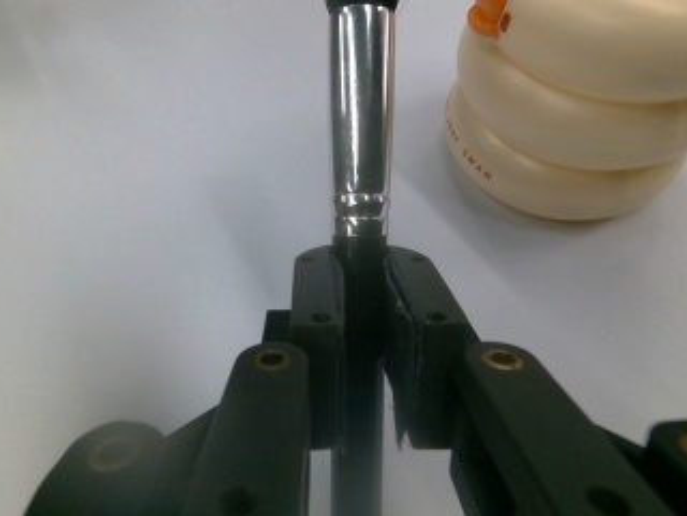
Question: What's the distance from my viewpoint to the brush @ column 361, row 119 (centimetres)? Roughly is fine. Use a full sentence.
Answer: Along the camera's viewing axis, the brush @ column 361, row 119 is 8 cm out.

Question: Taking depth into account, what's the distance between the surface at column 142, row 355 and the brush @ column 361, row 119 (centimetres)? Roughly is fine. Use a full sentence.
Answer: The distance from the surface at column 142, row 355 to the brush @ column 361, row 119 is 14 cm.

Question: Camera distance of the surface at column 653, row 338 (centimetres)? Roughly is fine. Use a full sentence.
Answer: In this image, the depth of the surface at column 653, row 338 is roughly 18 cm.

